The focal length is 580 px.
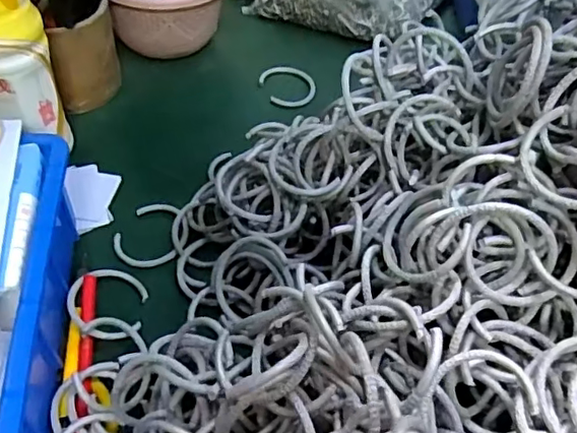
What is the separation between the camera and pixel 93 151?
21.18 inches

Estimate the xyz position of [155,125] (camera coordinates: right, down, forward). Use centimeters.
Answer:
(-12.8, -8.8, 56.6)

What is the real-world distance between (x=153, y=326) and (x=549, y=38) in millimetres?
314

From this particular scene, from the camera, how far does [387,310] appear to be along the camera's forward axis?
0.997 ft

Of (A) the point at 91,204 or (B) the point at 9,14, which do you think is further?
(A) the point at 91,204

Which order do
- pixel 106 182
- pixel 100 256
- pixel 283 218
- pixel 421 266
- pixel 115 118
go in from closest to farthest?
pixel 421 266, pixel 283 218, pixel 100 256, pixel 106 182, pixel 115 118

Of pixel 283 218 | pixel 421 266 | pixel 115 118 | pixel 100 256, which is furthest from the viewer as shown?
pixel 115 118

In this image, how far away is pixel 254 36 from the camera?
0.691 metres

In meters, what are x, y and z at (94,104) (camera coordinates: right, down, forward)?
(-0.190, -0.110, 0.574)

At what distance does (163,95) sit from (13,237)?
0.281m

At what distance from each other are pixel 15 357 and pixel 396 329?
201 mm

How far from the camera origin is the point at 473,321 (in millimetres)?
309

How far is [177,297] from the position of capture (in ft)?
1.455

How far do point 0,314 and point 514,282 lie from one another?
0.288 m

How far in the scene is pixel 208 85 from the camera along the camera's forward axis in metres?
0.618

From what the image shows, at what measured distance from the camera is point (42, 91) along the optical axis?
47.1 cm

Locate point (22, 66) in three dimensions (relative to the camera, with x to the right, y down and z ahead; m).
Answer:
(-0.202, -0.114, 0.444)

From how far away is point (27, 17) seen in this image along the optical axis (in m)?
0.438

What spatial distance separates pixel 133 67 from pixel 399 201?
14.88 inches

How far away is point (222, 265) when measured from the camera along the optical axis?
0.407m

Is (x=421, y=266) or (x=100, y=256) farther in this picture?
(x=100, y=256)

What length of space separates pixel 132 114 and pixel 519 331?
0.413m
